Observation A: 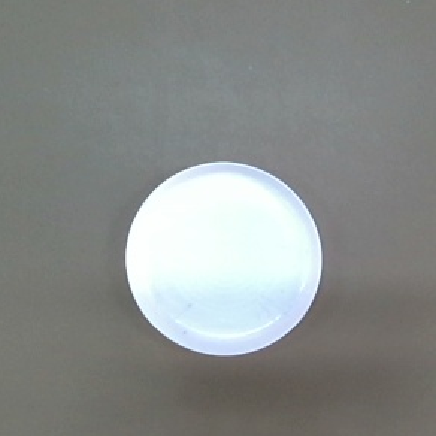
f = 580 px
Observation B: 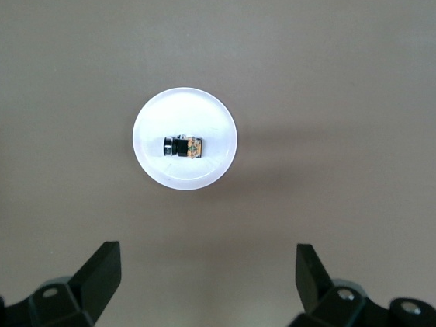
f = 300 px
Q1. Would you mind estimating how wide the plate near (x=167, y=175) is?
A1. 18.8 cm

